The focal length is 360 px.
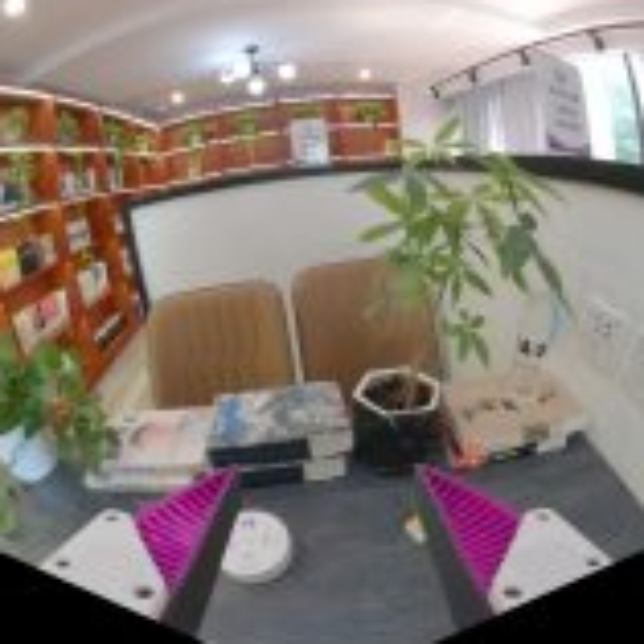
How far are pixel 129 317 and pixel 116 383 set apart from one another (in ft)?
3.219

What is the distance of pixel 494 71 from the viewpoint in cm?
235.4

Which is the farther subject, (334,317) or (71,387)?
(334,317)

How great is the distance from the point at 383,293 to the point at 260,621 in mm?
939

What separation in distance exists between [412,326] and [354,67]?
11.502 ft

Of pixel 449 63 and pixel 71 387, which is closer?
pixel 71 387

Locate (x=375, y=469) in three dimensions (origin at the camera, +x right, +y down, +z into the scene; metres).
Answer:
(0.080, 0.219, 0.499)

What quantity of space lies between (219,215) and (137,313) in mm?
2328

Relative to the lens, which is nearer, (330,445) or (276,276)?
(330,445)

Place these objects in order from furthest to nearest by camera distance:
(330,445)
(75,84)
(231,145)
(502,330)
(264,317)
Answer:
(231,145), (75,84), (264,317), (502,330), (330,445)

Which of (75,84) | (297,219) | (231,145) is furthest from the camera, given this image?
(231,145)

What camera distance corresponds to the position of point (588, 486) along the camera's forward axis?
1.219ft

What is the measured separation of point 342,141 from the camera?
14.007ft

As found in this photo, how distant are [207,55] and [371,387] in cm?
287.7

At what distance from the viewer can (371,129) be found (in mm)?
4225

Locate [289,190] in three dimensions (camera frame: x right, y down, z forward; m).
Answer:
(-0.132, -0.533, 1.386)

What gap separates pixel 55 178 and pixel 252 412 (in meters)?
2.476

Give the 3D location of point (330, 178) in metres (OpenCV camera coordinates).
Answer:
(0.034, -0.584, 1.381)

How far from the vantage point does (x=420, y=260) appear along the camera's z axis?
15.67 inches

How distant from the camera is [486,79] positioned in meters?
2.517

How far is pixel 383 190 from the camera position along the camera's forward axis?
0.447 metres

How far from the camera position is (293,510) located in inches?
17.48

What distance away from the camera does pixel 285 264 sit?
4.911 feet
